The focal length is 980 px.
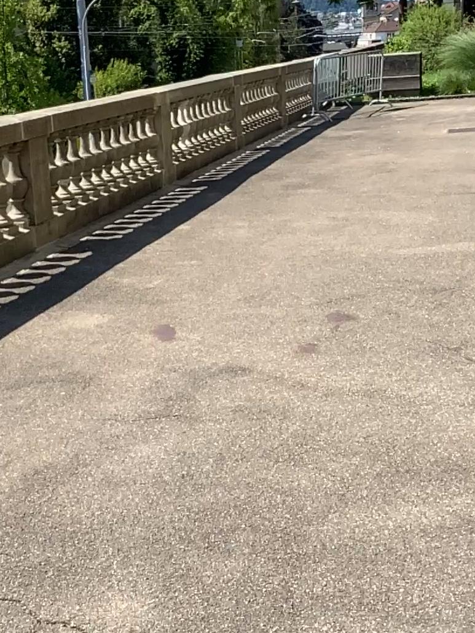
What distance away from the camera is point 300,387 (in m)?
4.33

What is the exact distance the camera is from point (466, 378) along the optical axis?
421 cm

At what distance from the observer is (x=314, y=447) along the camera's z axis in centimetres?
373

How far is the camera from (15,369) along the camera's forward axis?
497 cm

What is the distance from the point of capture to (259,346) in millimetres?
4936

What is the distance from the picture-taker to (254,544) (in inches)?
122

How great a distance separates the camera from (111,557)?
3053 mm

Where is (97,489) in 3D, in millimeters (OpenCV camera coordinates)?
(-497, 610, 3520)

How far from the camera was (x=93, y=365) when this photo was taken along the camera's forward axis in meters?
4.94

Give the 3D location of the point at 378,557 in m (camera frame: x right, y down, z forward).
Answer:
(0.40, 0.70, 2.98)

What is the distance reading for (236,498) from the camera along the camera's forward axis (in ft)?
11.1
